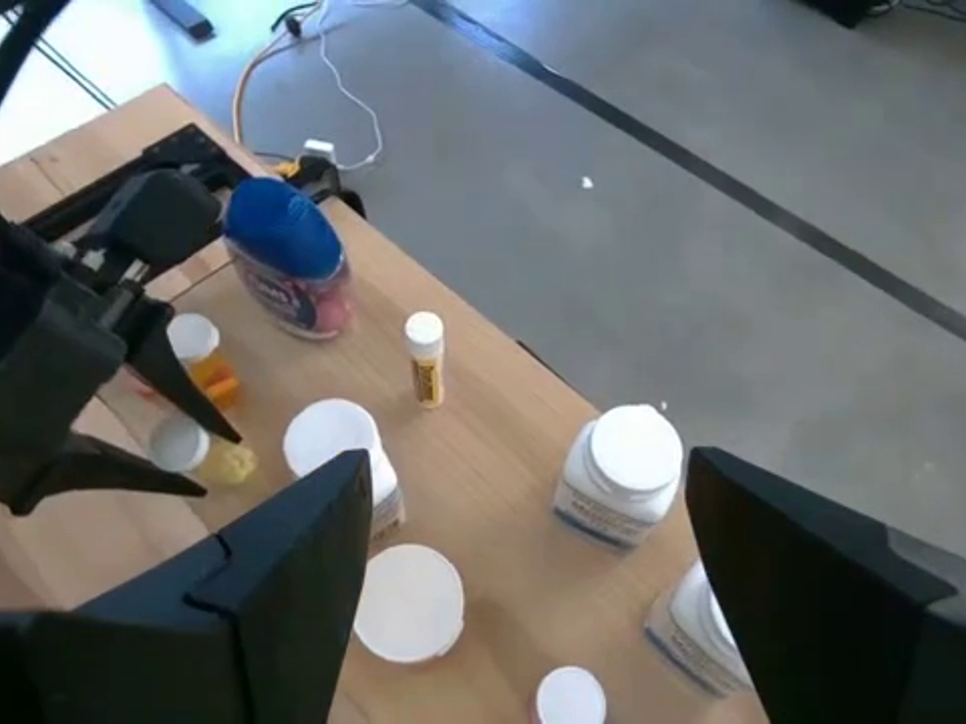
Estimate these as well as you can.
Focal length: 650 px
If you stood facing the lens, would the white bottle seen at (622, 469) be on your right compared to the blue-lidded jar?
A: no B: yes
A

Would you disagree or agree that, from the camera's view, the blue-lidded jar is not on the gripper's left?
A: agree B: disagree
B

